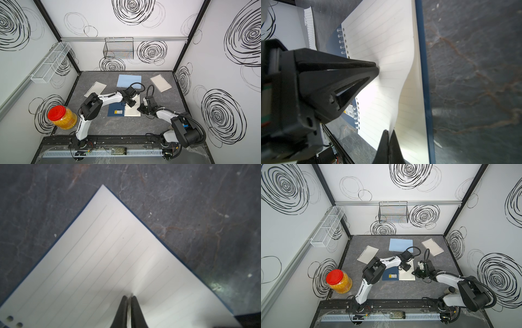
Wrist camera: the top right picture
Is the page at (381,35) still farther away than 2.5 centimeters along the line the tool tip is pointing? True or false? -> True.
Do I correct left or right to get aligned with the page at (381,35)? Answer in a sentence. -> To grasp the page at (381,35), the jaws have to slide left.
